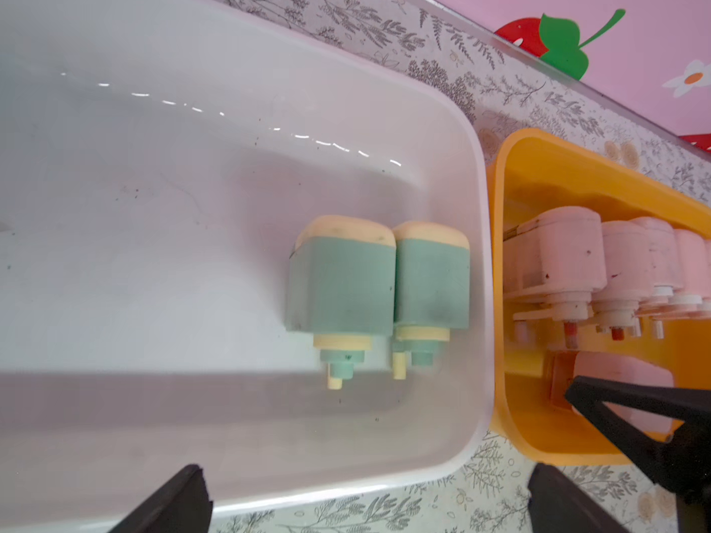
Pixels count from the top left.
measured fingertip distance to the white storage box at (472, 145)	23.3 centimetres.
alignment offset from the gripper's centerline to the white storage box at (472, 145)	Right 7.6 centimetres, up 6.1 centimetres.
